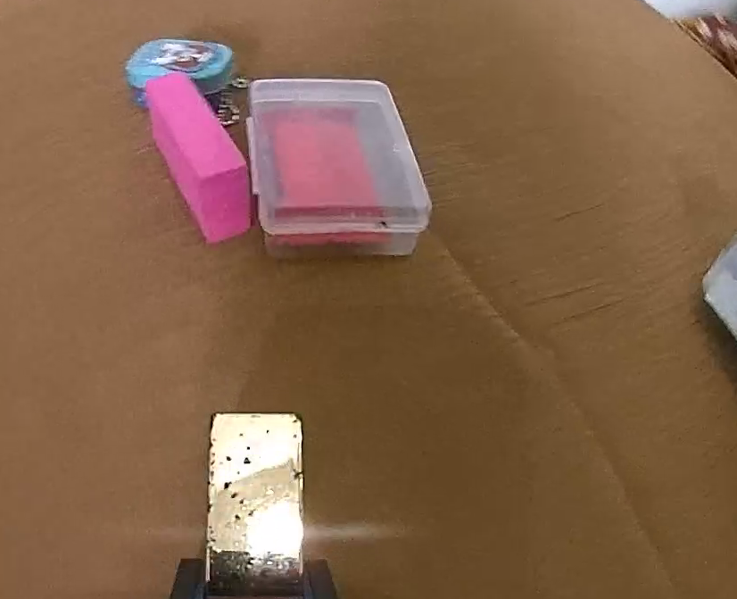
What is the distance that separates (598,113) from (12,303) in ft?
0.870

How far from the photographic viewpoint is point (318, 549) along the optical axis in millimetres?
117

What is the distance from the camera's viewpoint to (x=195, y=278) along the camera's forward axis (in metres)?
0.153

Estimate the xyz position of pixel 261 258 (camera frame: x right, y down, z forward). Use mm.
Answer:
(-31, -12, 161)

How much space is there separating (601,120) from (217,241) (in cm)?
19.9

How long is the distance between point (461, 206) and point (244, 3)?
0.532 ft

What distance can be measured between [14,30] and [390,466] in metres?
0.274

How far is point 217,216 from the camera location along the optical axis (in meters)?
0.156

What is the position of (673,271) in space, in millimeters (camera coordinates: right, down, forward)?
(123, -17, 197)

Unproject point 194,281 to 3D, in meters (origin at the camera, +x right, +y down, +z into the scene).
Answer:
(-0.049, -0.006, 0.152)

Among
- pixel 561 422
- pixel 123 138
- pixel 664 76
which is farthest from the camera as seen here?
pixel 664 76

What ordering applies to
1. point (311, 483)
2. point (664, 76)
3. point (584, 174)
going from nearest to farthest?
point (311, 483) → point (584, 174) → point (664, 76)

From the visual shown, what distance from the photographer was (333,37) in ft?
0.781

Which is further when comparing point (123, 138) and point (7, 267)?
point (123, 138)

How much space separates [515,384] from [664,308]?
7.9 cm

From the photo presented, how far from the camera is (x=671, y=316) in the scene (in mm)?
183

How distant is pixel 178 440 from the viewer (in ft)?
0.414

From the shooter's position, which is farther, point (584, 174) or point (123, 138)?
point (584, 174)

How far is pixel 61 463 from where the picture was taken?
11.6 centimetres

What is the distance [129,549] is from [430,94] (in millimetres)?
202

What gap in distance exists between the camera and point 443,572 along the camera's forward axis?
0.391 feet

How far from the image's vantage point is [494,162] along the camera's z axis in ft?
0.666

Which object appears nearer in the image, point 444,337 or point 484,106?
point 444,337
